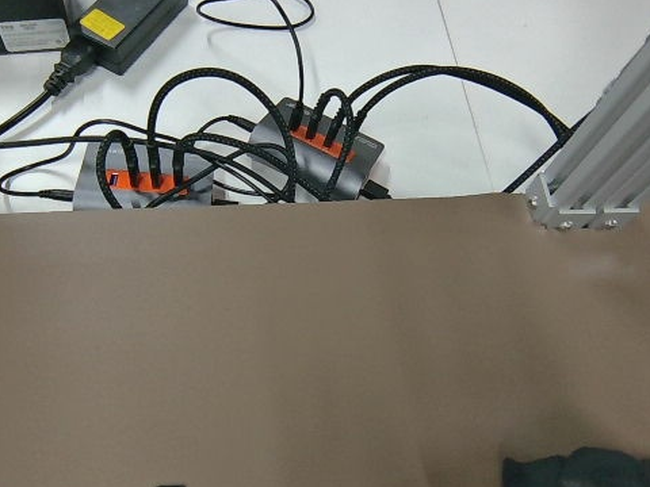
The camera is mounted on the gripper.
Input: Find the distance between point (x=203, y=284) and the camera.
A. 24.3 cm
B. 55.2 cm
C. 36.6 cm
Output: C
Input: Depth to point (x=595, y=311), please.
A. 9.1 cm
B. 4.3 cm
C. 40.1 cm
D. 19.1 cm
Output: C
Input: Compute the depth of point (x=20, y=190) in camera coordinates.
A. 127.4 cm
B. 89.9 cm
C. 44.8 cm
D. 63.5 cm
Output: C
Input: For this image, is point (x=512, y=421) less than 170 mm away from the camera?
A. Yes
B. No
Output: B
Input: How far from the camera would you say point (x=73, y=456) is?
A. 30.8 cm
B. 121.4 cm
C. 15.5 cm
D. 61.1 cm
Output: A
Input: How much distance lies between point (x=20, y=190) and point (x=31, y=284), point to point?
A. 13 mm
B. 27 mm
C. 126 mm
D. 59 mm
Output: C
